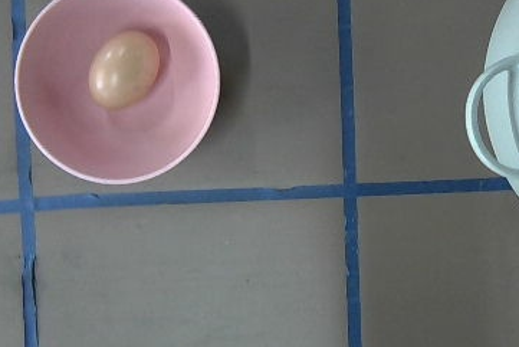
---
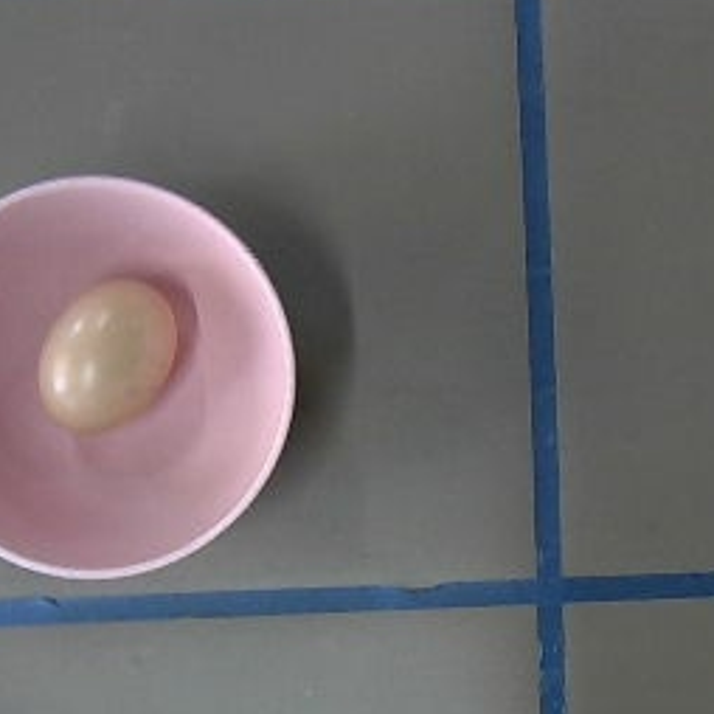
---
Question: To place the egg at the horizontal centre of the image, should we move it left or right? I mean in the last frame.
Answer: right

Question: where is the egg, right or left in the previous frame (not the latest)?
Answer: left

